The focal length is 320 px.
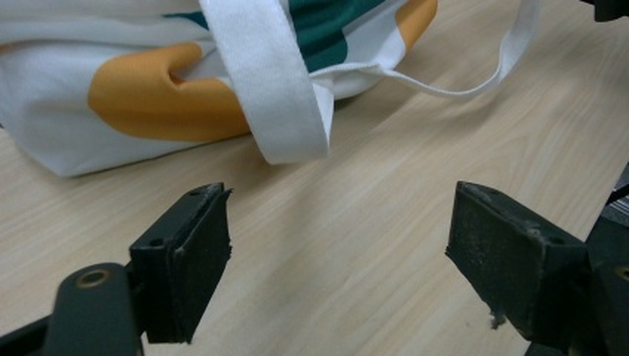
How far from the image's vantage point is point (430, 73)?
290 mm

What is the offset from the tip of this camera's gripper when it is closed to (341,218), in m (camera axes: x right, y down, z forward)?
(0.006, 0.016, 0.076)

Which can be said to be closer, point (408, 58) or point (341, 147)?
point (341, 147)

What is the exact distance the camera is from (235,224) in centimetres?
18.1

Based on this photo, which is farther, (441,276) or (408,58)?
(408,58)

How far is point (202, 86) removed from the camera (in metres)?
0.152

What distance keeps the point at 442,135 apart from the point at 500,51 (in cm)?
8.5

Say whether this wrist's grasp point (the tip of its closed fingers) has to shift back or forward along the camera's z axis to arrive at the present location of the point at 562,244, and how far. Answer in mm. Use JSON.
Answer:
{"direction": "back", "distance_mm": 50}

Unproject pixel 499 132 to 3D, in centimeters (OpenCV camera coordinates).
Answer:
(14.2, -3.5, 24.7)

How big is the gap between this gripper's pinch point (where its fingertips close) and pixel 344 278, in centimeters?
7.0

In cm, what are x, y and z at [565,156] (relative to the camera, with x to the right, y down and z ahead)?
(18.6, -1.6, 23.7)

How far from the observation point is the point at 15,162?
0.195 m

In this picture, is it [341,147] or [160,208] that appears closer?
[160,208]

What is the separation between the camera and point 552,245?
0.207 feet

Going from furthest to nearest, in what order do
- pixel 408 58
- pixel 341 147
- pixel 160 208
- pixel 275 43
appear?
1. pixel 408 58
2. pixel 341 147
3. pixel 160 208
4. pixel 275 43

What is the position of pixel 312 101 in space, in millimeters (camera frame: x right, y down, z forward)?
(-1, -25, 106)

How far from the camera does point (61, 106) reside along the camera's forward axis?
0.156 metres

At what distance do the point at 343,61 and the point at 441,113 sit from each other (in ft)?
0.305

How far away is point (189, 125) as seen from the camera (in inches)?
6.98

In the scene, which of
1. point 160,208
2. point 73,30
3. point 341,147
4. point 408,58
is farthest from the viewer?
point 408,58

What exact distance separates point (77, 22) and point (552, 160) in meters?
0.303

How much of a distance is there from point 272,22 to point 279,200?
0.113 meters

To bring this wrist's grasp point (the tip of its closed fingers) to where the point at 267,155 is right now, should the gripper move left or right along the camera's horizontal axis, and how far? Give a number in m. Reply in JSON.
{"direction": "left", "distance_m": 0.027}

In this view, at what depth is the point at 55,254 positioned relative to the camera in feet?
0.535

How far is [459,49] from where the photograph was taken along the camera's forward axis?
31.9 centimetres

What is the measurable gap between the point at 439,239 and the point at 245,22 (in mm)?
153

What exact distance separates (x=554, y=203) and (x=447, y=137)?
81 millimetres
